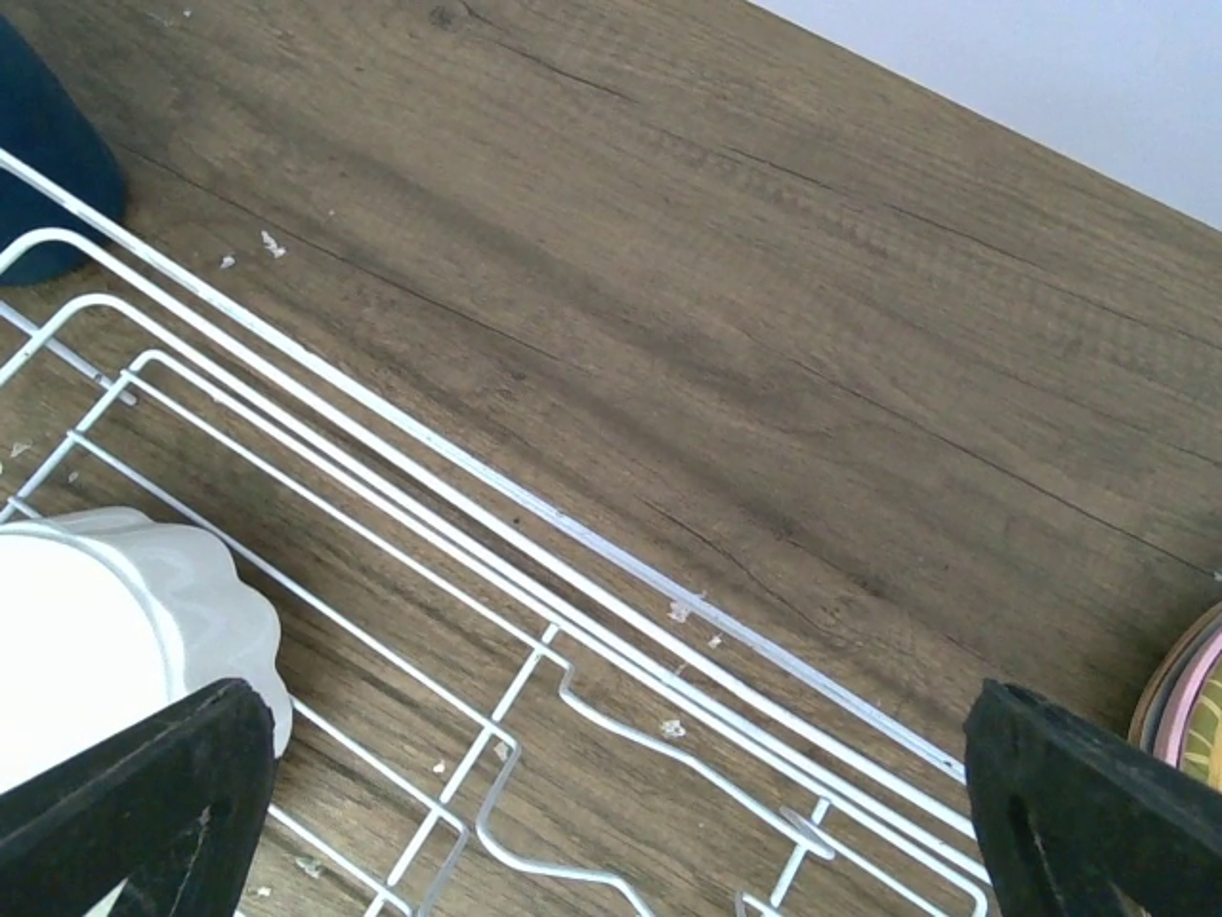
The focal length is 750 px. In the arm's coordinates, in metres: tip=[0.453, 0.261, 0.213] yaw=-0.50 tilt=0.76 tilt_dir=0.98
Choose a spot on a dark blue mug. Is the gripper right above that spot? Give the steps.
Dark blue mug: at (48, 134)
Spot straight below the gripper: (572, 714)
Error right in the picture: about -0.203 m
Error up in the picture: about 0.205 m
Picture right, in the arm's axes = (cos(yaw), sin(yaw)) = (cos(-0.50), sin(-0.50)) = (0.878, -0.479)
Picture up, in the arm's axes = (-sin(yaw), cos(yaw)) = (0.479, 0.878)
Move = error right * picture right + error up * picture up = -0.203 * (0.878, -0.479) + 0.205 * (0.479, 0.878) = (-0.080, 0.277) m
Target = tip + move = (0.453, 0.261) + (-0.080, 0.277) = (0.373, 0.538) m
Distance to move = sqrt((-0.080)^2 + 0.277^2) = 0.288 m
Lined up (within 0.02 m)? 0.288 >= 0.02, so no
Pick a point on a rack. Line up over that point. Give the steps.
Rack: at (291, 400)
Spot straight below the gripper: (572, 714)
Error right in the picture: about -0.117 m
Error up in the picture: about 0.121 m
Picture right, in the arm's axes = (cos(yaw), sin(yaw)) = (cos(-0.50), sin(-0.50)) = (0.878, -0.479)
Picture up, in the arm's axes = (-sin(yaw), cos(yaw)) = (0.479, 0.878)
Move = error right * picture right + error up * picture up = -0.117 * (0.878, -0.479) + 0.121 * (0.479, 0.878) = (-0.045, 0.162) m
Target = tip + move = (0.453, 0.261) + (-0.045, 0.162) = (0.408, 0.423) m
Distance to move = sqrt((-0.045)^2 + 0.162^2) = 0.168 m
Lined up already (within 0.02 m)? 0.168 >= 0.02, so no
